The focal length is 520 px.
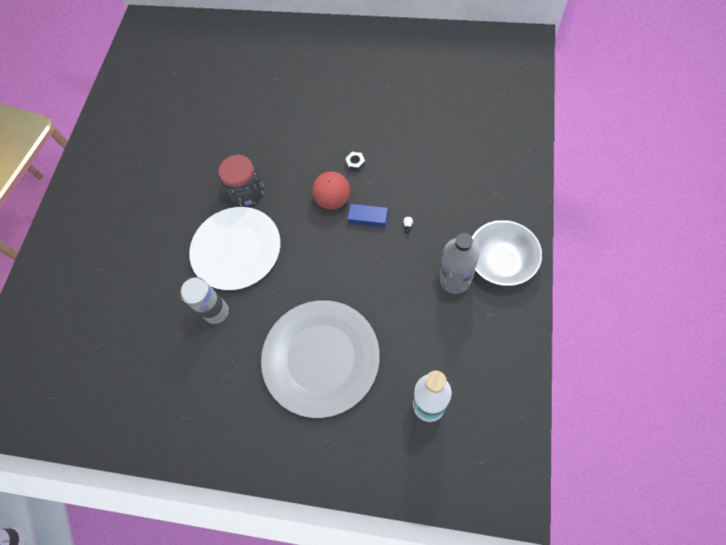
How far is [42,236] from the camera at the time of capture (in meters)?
1.190

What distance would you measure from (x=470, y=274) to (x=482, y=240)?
13.2 centimetres

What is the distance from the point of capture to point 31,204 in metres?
2.038

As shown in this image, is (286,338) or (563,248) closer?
(286,338)

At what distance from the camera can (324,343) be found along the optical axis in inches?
40.84

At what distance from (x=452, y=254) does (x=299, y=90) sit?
645mm

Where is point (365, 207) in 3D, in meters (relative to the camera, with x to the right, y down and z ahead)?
(0.005, -0.142, 1.134)

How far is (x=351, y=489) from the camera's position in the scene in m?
0.932

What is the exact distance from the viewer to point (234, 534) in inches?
59.93

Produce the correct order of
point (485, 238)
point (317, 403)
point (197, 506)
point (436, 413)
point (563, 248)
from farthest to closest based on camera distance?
point (563, 248) > point (485, 238) > point (317, 403) > point (436, 413) > point (197, 506)

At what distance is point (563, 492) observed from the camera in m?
1.502

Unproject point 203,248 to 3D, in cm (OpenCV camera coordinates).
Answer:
(-34.9, -5.3, 113.6)

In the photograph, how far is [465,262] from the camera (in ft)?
3.086

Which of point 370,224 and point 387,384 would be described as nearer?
point 387,384

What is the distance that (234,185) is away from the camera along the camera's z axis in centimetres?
110.3

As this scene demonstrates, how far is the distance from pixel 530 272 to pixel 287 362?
20.42 inches

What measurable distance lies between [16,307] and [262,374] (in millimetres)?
579
